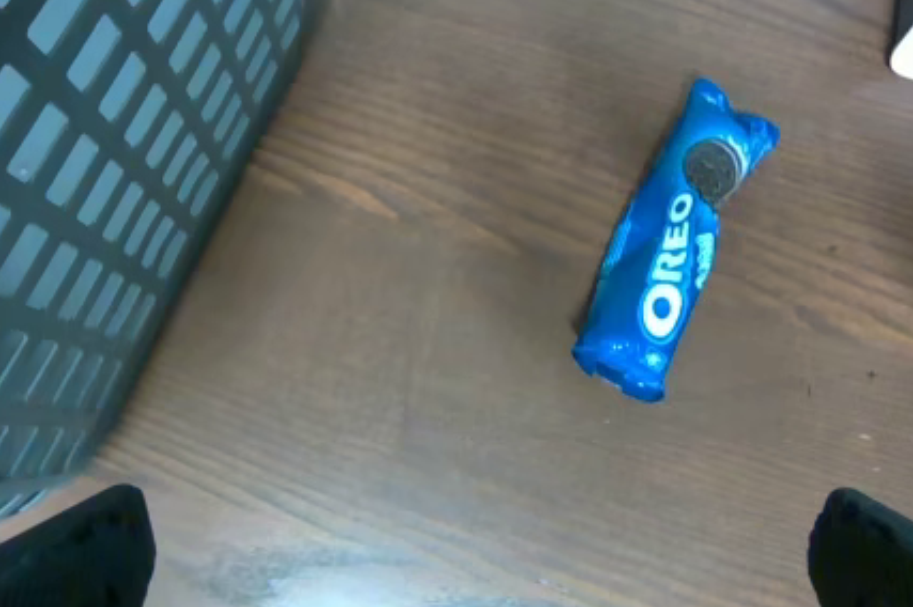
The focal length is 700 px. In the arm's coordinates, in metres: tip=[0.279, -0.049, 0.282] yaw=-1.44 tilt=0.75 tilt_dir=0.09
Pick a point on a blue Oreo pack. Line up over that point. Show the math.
Blue Oreo pack: at (659, 257)
Going straight down, the gripper lands at: (456, 498)
Error right in the image ≈ 0.111 m
Error up in the image ≈ 0.130 m
Image right, in the arm's axes = (cos(yaw), sin(yaw)) = (cos(-1.44), sin(-1.44)) = (0.130, -0.991)
Image up, in the arm's axes = (-sin(yaw), cos(yaw)) = (0.991, 0.130)
Move = error right × image right + error up × image up = 0.111 × (0.130, -0.991) + 0.130 × (0.991, 0.130) = (0.143, -0.093) m
Target = tip + move = (0.279, -0.049) + (0.143, -0.093) = (0.422, -0.142) m
Length of the move = √(0.143² + (-0.093)²) = 0.171 m
Lined up before the move (within 0.02 m)? 0.171 ≥ 0.02, so no
